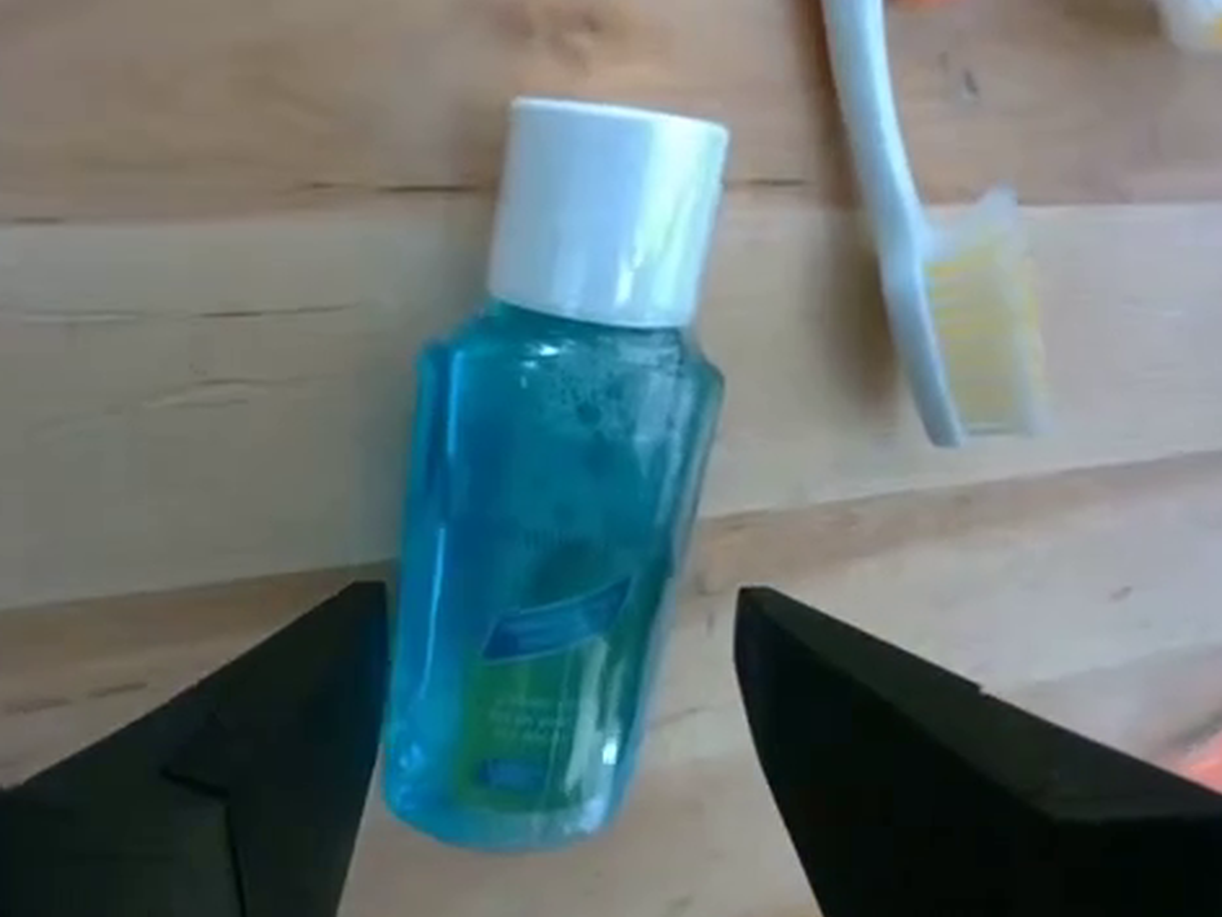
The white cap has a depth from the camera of 3.2 in.
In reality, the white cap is 0.9 in wide.
